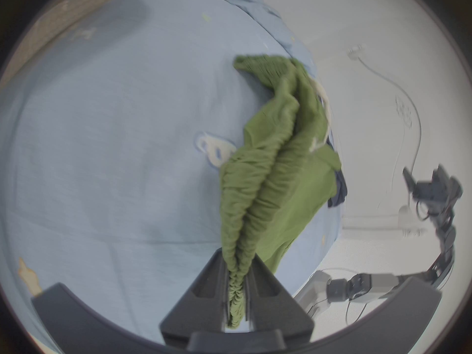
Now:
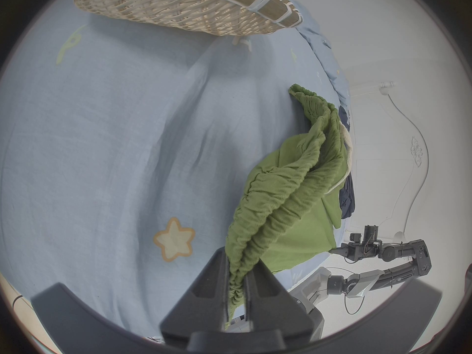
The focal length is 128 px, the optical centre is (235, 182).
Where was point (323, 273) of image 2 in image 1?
[320, 279]
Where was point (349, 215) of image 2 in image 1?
[342, 200]
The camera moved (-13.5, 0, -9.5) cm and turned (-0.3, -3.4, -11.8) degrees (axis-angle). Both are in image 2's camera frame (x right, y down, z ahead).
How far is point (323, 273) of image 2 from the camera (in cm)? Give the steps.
Same point in image 1: (320, 279)
Lens distortion: too large to triangulate
Depth by eye ~ 40.5 cm
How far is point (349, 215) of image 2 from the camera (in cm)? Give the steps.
Same point in image 1: (342, 200)
Lens distortion: too large to triangulate
Depth by eye ~ 51.7 cm
